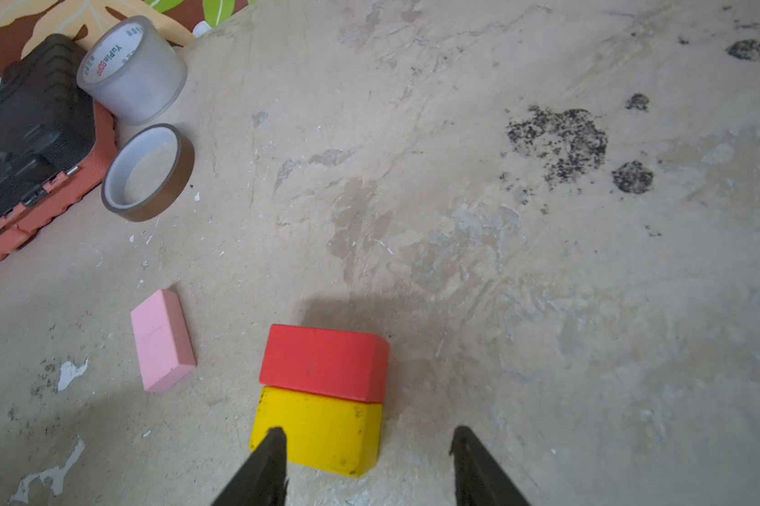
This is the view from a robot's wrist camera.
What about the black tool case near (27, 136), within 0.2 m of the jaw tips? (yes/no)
No.
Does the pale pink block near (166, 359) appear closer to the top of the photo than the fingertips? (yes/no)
Yes.
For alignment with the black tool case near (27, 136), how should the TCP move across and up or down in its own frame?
Left 0.296 m, then up 0.065 m.
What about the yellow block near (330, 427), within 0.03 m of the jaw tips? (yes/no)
No.
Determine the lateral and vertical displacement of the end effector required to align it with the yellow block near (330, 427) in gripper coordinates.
Left 0.016 m, then down 0.036 m.
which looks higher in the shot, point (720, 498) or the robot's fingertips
The robot's fingertips.
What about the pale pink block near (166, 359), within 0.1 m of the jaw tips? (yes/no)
No.
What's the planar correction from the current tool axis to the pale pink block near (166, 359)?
Left 0.129 m, then down 0.051 m.
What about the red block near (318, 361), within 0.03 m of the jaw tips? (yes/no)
No.
